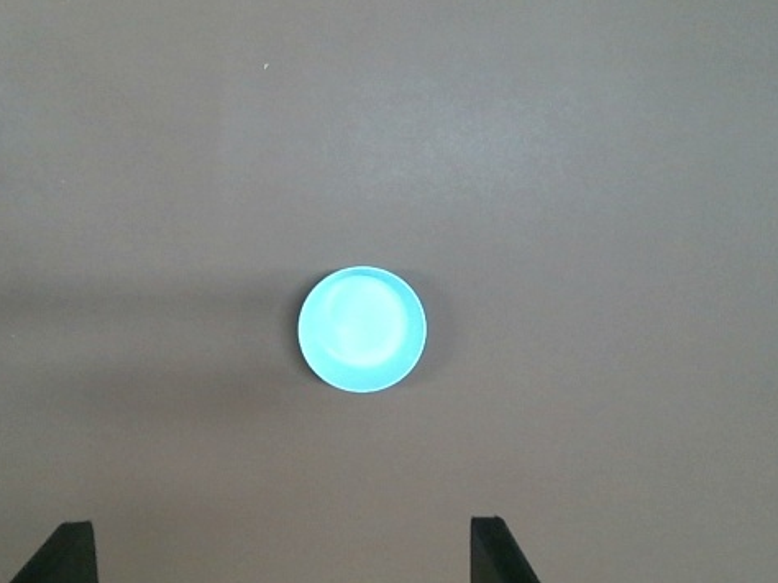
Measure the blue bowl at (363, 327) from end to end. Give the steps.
Real size ≈ 12.2 cm
Edges: (299, 329), (425, 329)
Apparent size = 425 − 299 = 126 px
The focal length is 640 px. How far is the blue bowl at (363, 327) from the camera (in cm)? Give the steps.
Distance from the camera = focal length × real size / apparent size = 640 × 12.2 / 126 = 62.0 cm
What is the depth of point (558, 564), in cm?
67.5
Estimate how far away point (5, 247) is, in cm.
63.4
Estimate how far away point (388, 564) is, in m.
0.680
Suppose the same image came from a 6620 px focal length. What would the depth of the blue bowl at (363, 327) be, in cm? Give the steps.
Distance from the camera = focal length × real size / apparent size = 6620 × 12.2 / 126 = 641.0 cm
